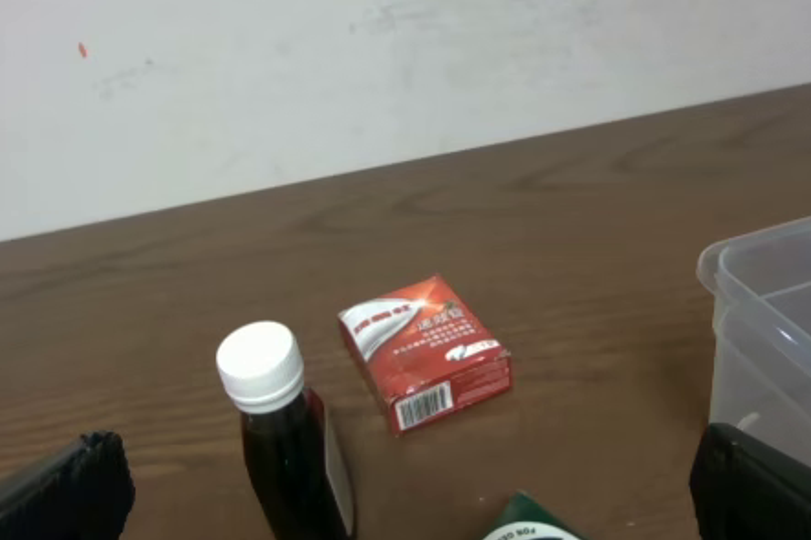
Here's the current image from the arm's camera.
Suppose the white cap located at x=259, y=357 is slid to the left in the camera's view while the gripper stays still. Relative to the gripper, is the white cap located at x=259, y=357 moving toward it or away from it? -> Away from it
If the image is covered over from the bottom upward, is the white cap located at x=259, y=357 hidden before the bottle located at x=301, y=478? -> No
